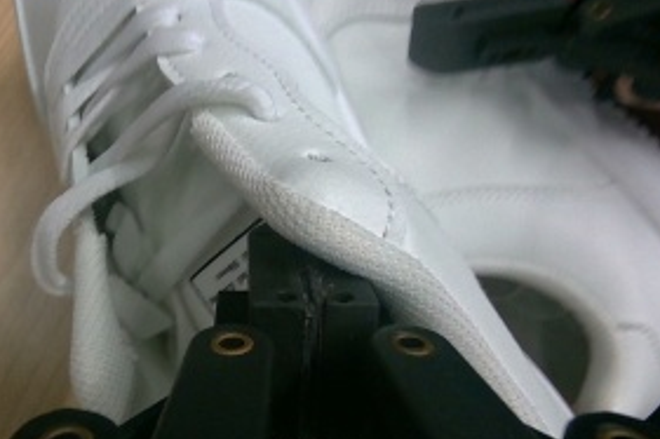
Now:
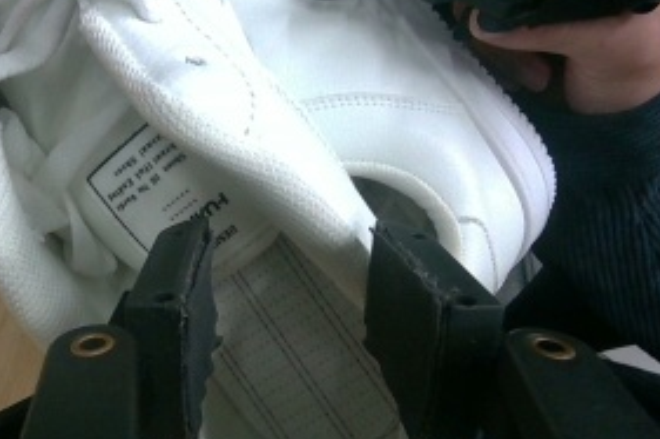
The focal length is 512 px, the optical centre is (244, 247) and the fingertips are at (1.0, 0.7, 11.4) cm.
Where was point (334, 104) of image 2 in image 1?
[462, 199]
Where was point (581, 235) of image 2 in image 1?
out of view
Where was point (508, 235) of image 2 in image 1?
out of view
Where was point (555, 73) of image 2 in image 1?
out of view
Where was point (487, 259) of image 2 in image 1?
[656, 371]
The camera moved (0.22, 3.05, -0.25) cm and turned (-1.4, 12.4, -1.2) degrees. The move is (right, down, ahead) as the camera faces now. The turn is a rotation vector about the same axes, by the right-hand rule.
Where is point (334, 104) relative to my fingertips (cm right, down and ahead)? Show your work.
Match in image 1: (462, 199)
Lens distortion: small
Corrected for the turn = (462, 199) rotated by (1.4, -12.4, 1.2) degrees = (342, 193)
Parallax in y = 193 - 104 = 89 px
Pixels from centre = 193 - 247 = -54 px
Depth = (focal length * move down - pixels from centre * move ahead) / parallax = (512 * 3.05 - (-54) * (-0.25)) / 89 = (1561.6 - 13.5) / 89 = 1548.1 / 89 = 17.4 cm
Right of the camera = (x - centre x) * depth / focal length = (334 - 244) * 17.4 / 512 = 3.1 cm
Down from the camera = (y - centre y) * depth / focal length = (104 - 247) * 17.4 / 512 = -4.9 cm
From the fingertips = (right, down, depth) - fingertips = (3.1, -4.9, 17.4) - (1.0, 0.7, 11.4) = (2.1, -5.6, 6.0) cm
Would the fingertips close on that exact spot? no
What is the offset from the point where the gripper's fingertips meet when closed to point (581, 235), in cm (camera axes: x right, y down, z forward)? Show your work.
Match in image 1: out of view, so can't triangulate
Estimated depth ≈ 27.2 cm
Right of the camera ≈ 18.1 cm
Down from the camera ≈ -0.6 cm
From the fingertips = (right, down, depth) - fingertips = (18.1, -0.6, 27.2) - (1.0, 0.7, 11.4) = (17.1, -1.3, 15.8) cm
Would the fingertips close on that exact spot? no
